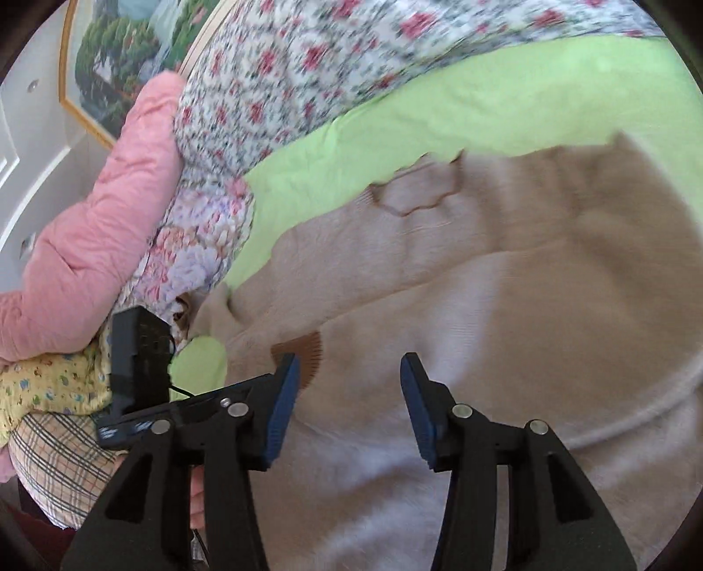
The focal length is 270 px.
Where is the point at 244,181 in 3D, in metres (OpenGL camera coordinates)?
(-0.247, 0.257, -0.569)

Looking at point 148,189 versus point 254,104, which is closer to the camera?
point 254,104

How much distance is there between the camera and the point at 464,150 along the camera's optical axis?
231 millimetres

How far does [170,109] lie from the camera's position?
493 millimetres

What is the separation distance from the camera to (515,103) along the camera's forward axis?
0.21m

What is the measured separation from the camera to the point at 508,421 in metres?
0.11

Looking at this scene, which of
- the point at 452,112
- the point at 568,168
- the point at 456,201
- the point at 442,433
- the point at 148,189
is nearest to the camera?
the point at 442,433

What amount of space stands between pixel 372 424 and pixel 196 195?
0.68m

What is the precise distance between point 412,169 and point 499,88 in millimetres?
168

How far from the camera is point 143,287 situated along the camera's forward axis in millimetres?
503

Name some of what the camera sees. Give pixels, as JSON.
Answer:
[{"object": "pink padded quilt", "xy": [100, 228]}]

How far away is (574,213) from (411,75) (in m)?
0.30

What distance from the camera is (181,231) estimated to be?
55.0 cm

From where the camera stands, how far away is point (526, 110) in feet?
0.68

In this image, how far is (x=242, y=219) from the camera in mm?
587

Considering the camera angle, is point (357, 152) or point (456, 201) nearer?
point (456, 201)

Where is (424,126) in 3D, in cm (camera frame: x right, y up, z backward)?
(9.9, 21.5, -29.9)

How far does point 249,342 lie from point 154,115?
2.390 feet
